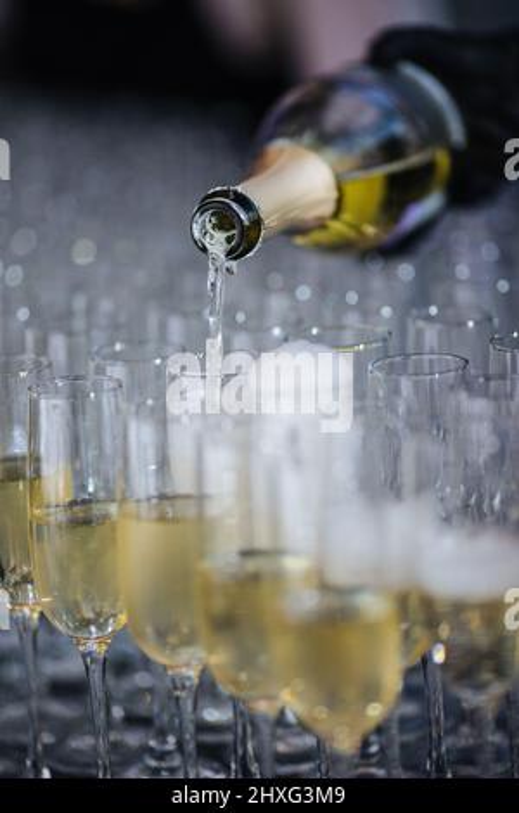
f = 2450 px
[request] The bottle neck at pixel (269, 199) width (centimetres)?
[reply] Around 3.4 centimetres across.
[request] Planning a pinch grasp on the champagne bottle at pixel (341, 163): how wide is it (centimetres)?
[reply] Roughly 9.3 centimetres.
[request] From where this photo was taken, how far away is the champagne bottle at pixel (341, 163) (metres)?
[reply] That's 1.280 metres.
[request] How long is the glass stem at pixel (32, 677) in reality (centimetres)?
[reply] Somewhere around 7.8 centimetres.
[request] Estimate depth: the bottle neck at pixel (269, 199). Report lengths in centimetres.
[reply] 114.8 centimetres, roughly.
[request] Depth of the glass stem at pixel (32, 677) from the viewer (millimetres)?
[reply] It's 1126 millimetres away.
